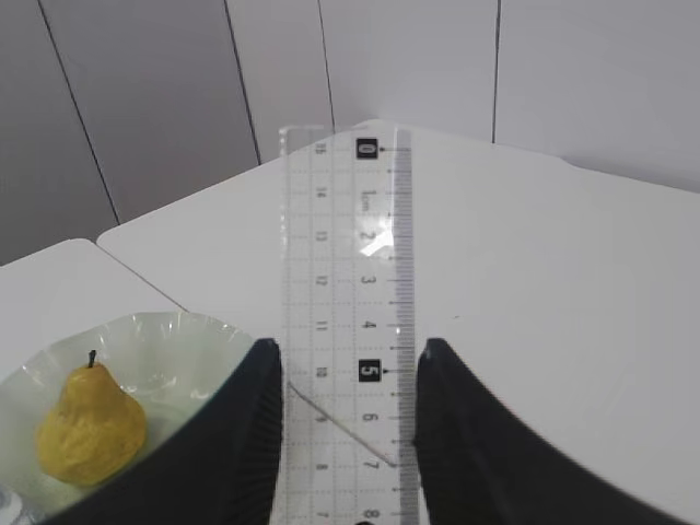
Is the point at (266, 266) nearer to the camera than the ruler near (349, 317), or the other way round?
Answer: the ruler near (349, 317)
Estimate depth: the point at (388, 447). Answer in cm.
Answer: 12.3 centimetres
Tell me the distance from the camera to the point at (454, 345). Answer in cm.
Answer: 51.6 centimetres
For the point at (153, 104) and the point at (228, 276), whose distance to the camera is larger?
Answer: the point at (153, 104)
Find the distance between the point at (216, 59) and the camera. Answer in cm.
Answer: 137.9 centimetres
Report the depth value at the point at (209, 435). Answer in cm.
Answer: 7.9 centimetres
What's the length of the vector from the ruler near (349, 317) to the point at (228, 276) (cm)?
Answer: 56.3 centimetres
